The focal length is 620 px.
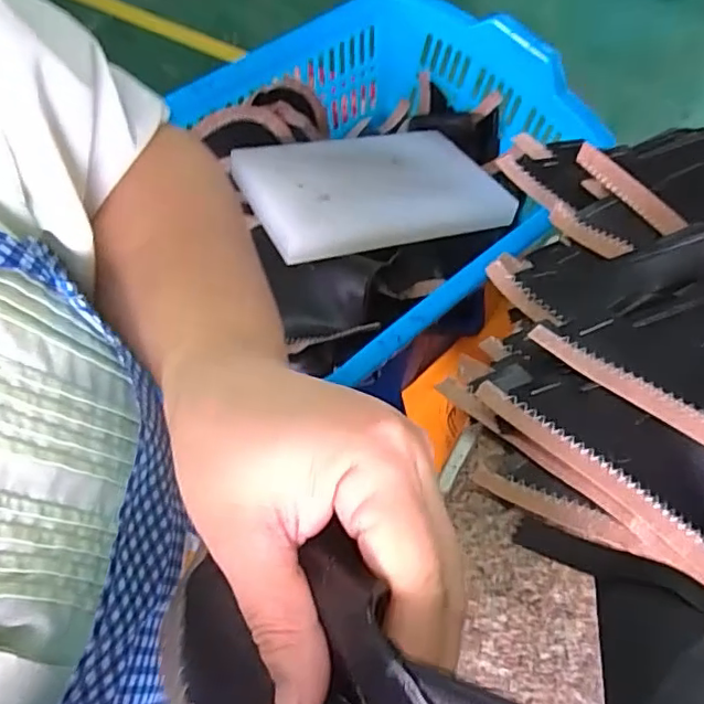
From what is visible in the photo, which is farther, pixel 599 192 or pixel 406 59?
pixel 406 59

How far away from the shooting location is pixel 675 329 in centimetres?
38.9

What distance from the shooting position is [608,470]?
0.364 meters

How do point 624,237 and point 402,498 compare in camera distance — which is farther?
point 624,237

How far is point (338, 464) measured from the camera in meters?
0.163

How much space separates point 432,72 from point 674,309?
60.1cm

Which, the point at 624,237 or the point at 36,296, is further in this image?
the point at 624,237

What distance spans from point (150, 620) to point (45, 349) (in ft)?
0.367

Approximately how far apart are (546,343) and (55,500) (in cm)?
29.1

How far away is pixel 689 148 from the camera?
47.0cm

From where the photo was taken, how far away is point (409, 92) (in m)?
0.906

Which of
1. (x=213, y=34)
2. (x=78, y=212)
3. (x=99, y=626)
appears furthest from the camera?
(x=213, y=34)

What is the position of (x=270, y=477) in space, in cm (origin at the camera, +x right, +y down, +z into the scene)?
(-2.2, 3.4, 16.8)

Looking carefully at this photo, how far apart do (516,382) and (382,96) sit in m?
0.666

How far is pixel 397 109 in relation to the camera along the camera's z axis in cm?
92.3

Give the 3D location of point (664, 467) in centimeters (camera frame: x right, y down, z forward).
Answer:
(18.5, 6.8, 36.8)

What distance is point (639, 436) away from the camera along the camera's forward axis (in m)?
0.370

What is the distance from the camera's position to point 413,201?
0.733 m

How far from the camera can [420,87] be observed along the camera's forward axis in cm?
89.3

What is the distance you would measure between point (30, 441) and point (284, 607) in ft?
0.348

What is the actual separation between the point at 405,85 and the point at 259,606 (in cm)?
87.0

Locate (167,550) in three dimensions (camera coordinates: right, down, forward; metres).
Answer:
(-0.073, 0.078, 0.244)

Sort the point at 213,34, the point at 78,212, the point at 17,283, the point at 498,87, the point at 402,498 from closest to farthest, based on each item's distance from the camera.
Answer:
1. the point at 402,498
2. the point at 17,283
3. the point at 78,212
4. the point at 498,87
5. the point at 213,34
